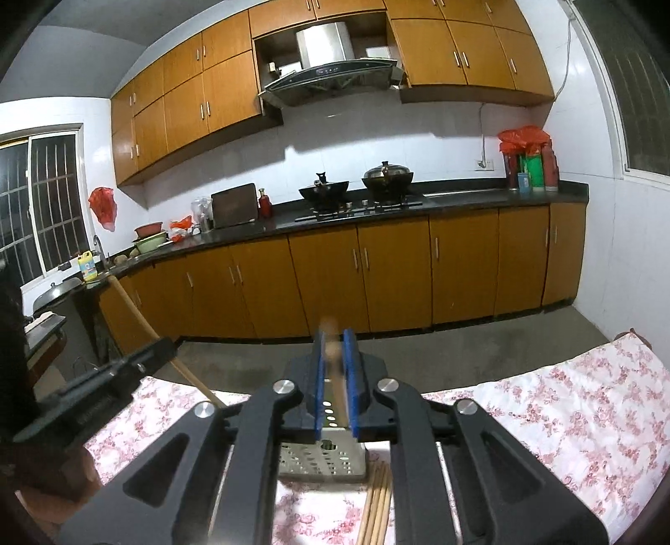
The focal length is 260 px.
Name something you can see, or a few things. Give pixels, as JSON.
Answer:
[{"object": "blurred wooden stick", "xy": [333, 348]}]

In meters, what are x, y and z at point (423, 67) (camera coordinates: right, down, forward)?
(0.542, -1.243, 1.111)

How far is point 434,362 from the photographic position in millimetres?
1243

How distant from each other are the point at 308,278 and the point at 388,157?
104.2 centimetres

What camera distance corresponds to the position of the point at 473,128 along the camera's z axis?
4.901ft

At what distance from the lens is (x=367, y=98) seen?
1555mm

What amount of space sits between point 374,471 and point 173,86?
7.831ft

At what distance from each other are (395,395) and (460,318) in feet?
5.177

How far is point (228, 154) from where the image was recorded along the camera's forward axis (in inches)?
72.80

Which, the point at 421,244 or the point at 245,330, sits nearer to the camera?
the point at 421,244

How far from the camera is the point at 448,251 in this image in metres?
1.298

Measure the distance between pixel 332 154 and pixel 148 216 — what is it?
2.002m

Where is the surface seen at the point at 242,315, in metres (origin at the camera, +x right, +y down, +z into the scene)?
(-0.612, 0.278, 1.642)

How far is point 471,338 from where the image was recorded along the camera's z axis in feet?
4.366

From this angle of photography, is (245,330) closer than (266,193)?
Yes

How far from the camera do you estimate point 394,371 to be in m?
1.249

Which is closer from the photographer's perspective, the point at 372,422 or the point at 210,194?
the point at 372,422

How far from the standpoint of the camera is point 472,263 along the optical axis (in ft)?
4.251
